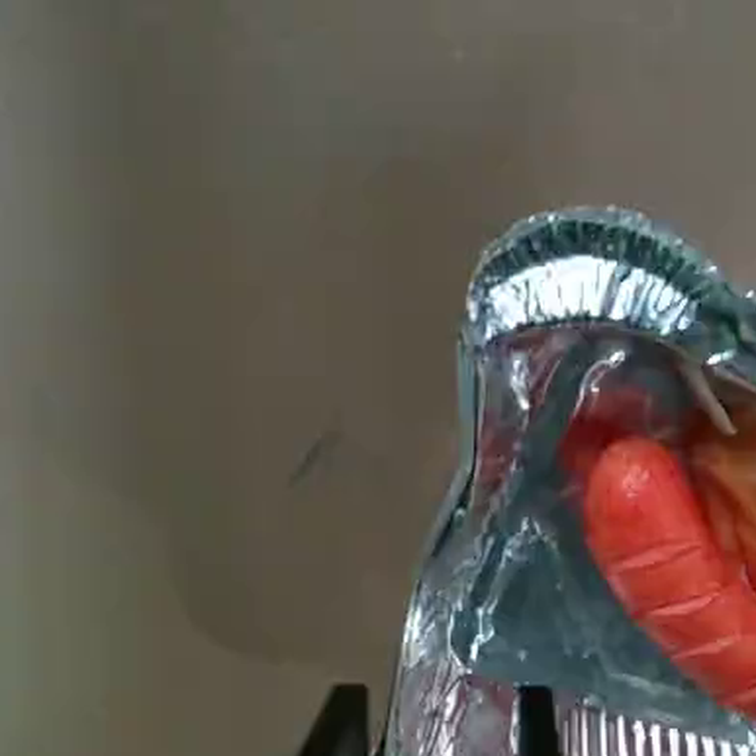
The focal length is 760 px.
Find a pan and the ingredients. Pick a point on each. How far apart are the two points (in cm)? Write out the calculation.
Pan: at (531, 568), depth: about 18.3 cm
Ingredients: at (737, 586), depth: about 18.1 cm
Gap in the image plane: about 4.9 cm
Depth gap = 18.3 - 18.1 = 0.2 cm
Distance = sqrt(gap in the image plane^2 + depth gap^2) = sqrt(4.9^2 + 0.2^2) = 4.9 cm
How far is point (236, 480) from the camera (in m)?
0.194
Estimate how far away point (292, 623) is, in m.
0.215
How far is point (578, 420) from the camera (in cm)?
16.2
